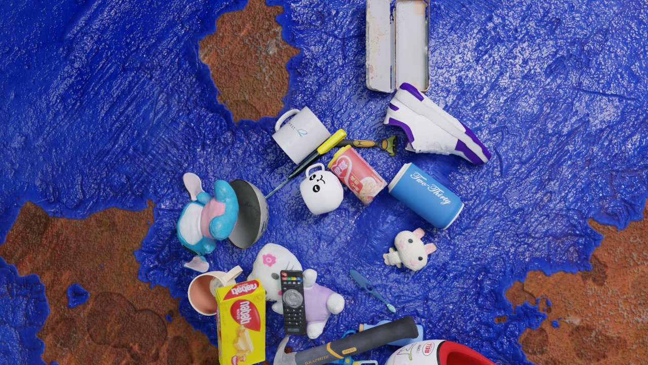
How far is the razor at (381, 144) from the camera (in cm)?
101.9
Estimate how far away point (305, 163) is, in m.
1.005
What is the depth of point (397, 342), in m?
0.953
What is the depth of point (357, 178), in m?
0.959
